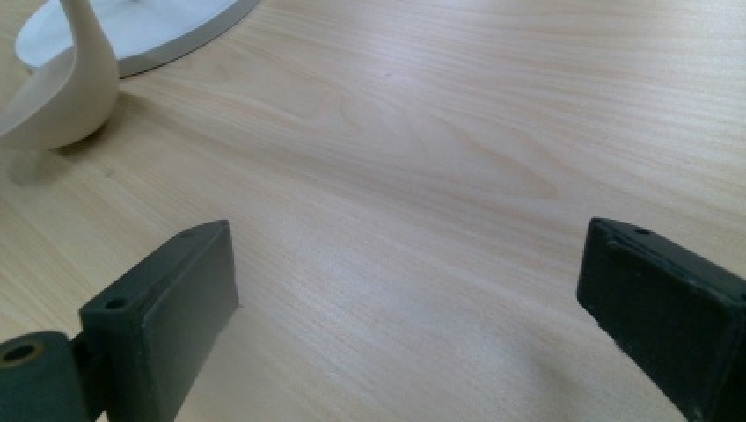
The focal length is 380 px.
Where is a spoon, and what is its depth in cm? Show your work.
Position in the image: (60, 106)
Edge pixels: (36, 148), (101, 28)
Span in the image = sqrt((101 - 36)^2 + (148 - 28)^2) = 136 px
Physical span ≈ 7.5 cm
Depth = focal length * physical span / span in the image = 380 * 7.5 / 136 = 21.0 cm
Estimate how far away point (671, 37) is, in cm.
18.9
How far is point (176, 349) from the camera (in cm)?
6.7
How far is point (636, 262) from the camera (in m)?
0.076
